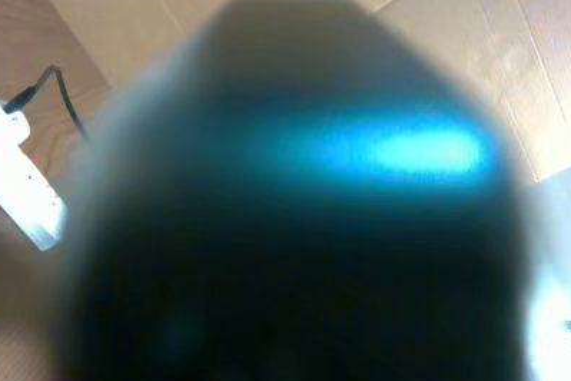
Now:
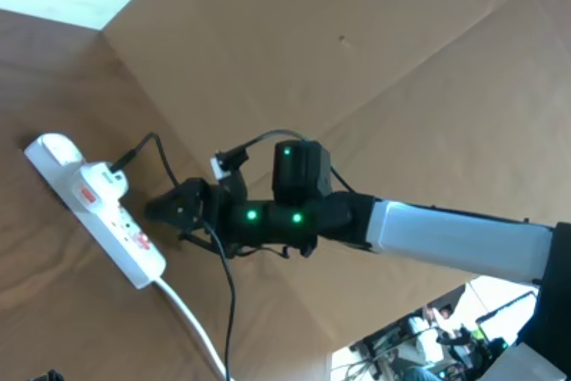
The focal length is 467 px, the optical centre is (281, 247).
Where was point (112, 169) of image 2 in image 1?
[6, 109]
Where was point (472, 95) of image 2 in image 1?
[423, 52]
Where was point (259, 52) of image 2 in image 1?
out of view
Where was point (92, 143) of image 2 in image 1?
out of view
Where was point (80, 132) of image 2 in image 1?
out of view
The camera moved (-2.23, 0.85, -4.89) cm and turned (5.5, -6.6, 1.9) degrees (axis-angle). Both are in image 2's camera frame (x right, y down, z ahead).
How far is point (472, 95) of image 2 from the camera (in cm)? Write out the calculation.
Match in image 1: (423, 52)
Lens distortion: small
Without the rotation = (423, 52) rotated by (-5.5, 6.6, -1.9) degrees = (472, 91)
Parallax in y = 91 - 95 = -4 px, too small to triangulate
Depth: about 82.9 cm
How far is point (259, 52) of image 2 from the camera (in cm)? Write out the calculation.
Match in image 1: out of view, so can't triangulate
Depth: about 86.8 cm
